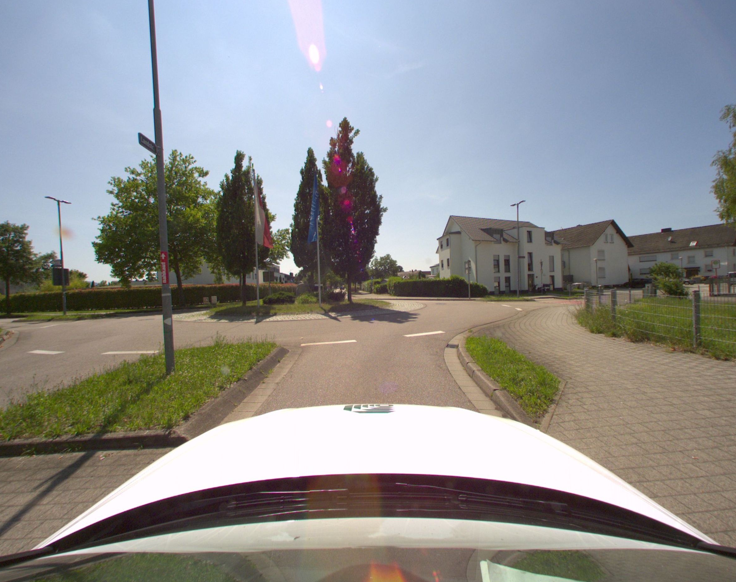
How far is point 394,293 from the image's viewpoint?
41.0 metres

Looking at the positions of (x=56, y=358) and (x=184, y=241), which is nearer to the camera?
(x=56, y=358)

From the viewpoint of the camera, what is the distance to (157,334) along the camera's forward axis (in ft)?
36.6

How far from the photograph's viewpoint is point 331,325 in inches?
453

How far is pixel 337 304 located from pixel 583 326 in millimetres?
12660

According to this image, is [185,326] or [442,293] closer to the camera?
[185,326]

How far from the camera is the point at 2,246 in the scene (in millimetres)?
24511

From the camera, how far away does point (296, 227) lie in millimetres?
25082

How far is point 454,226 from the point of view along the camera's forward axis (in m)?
44.2

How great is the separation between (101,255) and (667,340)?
34.0 metres

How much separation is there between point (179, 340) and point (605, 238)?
59.5m

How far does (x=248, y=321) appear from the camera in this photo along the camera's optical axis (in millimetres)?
13346

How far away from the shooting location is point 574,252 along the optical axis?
49.9 meters

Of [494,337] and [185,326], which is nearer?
[494,337]

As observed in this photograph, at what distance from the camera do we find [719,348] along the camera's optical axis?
17.3 feet

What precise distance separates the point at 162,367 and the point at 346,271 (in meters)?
15.1

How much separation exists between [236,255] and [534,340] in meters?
17.5

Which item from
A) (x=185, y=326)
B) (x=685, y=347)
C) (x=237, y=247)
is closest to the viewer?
(x=685, y=347)

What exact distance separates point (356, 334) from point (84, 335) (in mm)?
10669

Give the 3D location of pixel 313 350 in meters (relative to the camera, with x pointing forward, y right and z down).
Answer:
(7.57, -1.35, 1.45)

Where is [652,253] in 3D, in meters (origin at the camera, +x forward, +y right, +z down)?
(67.45, 62.35, -8.04)

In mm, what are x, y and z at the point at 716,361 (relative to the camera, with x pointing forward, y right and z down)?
(4988, 5619, 1121)

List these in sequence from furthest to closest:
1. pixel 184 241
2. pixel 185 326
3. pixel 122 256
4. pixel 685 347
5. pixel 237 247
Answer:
pixel 122 256 > pixel 184 241 > pixel 237 247 > pixel 185 326 > pixel 685 347
